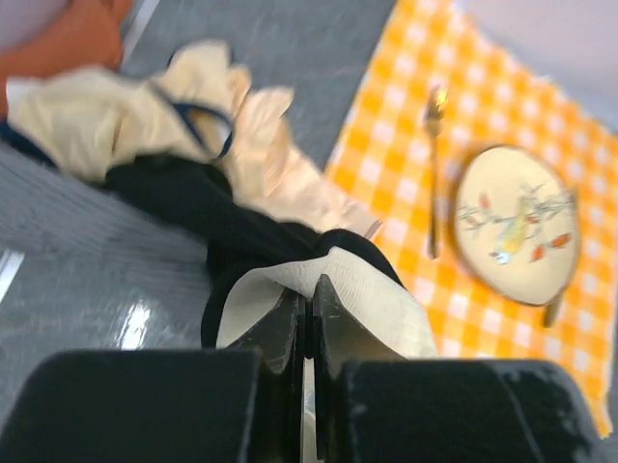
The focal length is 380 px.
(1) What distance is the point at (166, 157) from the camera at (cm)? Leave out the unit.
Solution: 29.3
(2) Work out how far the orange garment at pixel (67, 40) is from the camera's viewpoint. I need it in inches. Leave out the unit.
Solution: 12.9
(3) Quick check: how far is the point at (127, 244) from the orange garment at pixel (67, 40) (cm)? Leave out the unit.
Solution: 19.3
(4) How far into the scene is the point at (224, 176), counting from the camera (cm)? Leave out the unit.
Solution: 33.2
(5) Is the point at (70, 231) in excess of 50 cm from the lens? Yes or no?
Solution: No
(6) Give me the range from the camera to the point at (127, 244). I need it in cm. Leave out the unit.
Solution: 29.9
